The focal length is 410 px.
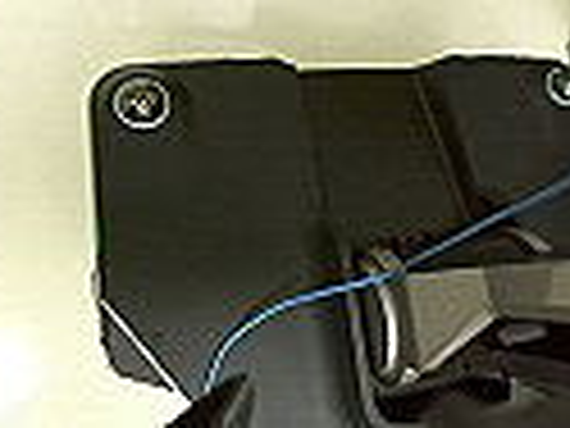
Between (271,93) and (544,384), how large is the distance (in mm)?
365

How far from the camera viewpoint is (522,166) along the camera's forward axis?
1.631 feet

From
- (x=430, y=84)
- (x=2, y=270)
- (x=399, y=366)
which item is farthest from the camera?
(x=2, y=270)

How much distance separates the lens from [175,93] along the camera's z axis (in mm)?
442

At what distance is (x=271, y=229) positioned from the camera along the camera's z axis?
1.360 ft

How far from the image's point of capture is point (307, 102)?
0.50 meters

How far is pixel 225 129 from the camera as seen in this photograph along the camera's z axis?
1.445 feet

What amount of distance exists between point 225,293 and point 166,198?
0.11 meters

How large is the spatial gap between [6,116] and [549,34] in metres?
1.10

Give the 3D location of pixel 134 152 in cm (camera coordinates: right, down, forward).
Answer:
(-14.9, -6.1, 42.3)

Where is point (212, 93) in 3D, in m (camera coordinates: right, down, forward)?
(-0.077, -0.129, 0.448)

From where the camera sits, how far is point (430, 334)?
0.30m

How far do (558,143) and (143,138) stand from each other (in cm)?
50.8

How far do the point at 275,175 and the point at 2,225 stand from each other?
18.79 inches

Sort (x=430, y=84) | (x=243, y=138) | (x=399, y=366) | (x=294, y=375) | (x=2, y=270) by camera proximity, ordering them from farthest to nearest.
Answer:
(x=2, y=270)
(x=430, y=84)
(x=243, y=138)
(x=294, y=375)
(x=399, y=366)

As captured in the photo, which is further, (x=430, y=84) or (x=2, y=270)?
(x=2, y=270)

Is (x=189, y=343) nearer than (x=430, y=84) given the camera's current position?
Yes

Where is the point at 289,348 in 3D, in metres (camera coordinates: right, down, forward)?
(0.005, 0.124, 0.382)

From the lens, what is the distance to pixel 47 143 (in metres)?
0.69

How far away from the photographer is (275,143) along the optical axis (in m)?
0.44

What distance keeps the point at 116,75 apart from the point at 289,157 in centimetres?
19.5

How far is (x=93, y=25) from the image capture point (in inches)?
28.72
